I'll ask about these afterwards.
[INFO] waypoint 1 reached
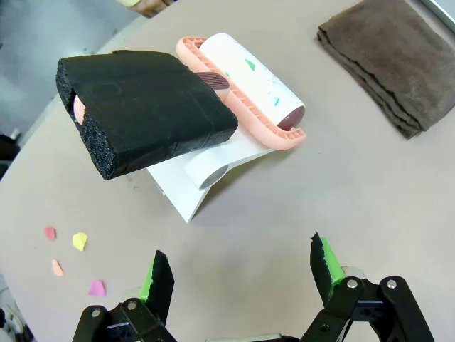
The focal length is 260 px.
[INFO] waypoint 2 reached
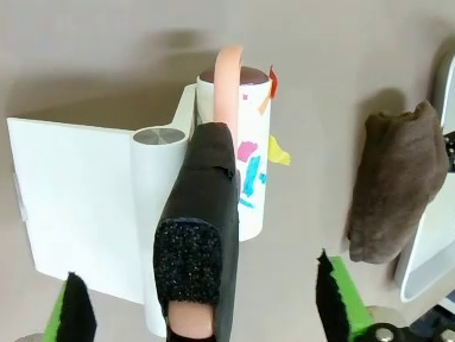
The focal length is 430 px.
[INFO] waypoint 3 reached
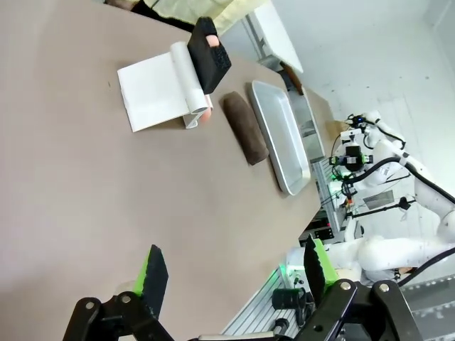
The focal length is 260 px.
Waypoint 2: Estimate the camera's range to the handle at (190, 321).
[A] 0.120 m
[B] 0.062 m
[A]

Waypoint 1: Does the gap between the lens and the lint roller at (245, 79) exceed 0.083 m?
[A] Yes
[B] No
[A]

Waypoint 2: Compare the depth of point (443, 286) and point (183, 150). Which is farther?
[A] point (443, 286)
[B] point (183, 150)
[A]

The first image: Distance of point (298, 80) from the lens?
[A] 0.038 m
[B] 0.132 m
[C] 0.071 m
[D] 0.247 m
[D]

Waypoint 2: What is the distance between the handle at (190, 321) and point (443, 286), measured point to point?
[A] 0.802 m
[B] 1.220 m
[A]

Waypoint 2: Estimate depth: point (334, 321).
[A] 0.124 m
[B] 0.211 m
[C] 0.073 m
[A]

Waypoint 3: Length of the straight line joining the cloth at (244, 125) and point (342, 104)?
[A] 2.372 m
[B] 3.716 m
[B]

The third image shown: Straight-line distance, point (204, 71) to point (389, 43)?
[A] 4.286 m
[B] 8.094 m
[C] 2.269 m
[A]

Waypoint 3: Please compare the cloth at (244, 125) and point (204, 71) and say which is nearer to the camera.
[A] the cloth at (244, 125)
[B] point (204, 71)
[B]

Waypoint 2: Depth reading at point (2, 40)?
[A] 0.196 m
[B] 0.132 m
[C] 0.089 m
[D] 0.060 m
[A]

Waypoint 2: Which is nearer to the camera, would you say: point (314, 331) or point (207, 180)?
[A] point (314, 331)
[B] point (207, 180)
[B]

